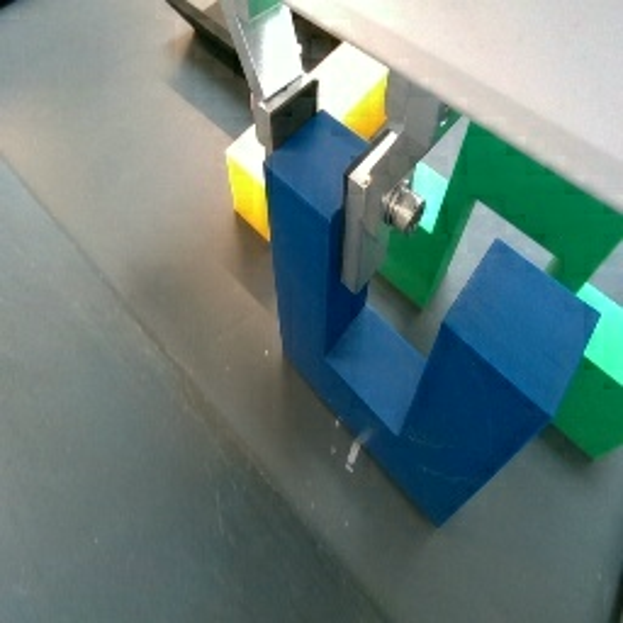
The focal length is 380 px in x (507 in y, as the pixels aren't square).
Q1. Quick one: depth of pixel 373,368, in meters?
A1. 0.169

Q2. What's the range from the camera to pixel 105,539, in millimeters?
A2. 119

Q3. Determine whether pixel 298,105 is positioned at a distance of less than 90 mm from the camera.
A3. no

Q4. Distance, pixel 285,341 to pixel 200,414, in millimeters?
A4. 50

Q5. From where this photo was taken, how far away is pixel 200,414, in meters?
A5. 0.183

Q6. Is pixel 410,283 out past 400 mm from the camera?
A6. no

